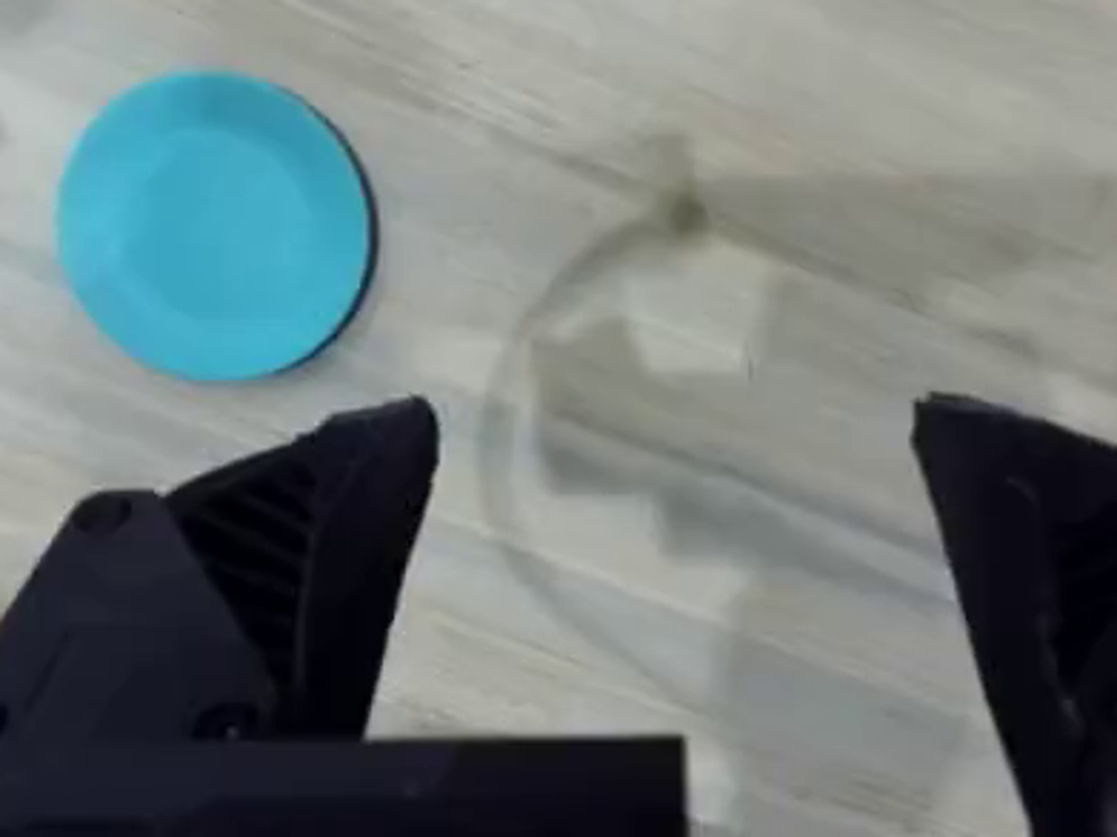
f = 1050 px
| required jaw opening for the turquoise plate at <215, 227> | 0.118 meters |
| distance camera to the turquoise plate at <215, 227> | 0.391 meters |
